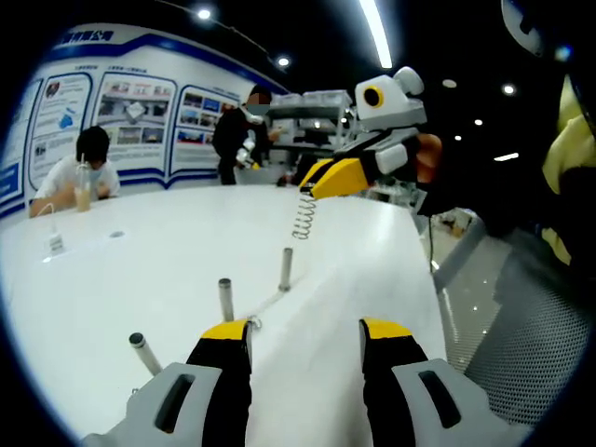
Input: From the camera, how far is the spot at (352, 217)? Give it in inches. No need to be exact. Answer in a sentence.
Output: Along the camera's viewing axis, the spot at (352, 217) is 30 in out.
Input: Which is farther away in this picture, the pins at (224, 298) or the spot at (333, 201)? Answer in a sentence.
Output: From the camera's viewpoint, the farther of the pins at (224, 298) and the spot at (333, 201) is the spot at (333, 201).
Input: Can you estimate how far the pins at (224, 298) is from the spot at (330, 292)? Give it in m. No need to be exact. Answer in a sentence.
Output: The distance of the spot at (330, 292) from the pins at (224, 298) is about 0.15 m.
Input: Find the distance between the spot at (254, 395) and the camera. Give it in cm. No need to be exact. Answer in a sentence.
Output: In camera coordinates, the spot at (254, 395) has a depth of 11 cm.
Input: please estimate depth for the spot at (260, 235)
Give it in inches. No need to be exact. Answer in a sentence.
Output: In camera coordinates, the spot at (260, 235) has a depth of 17 in.
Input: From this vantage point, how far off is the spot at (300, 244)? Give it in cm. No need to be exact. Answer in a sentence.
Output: The depth of the spot at (300, 244) is 42 cm.
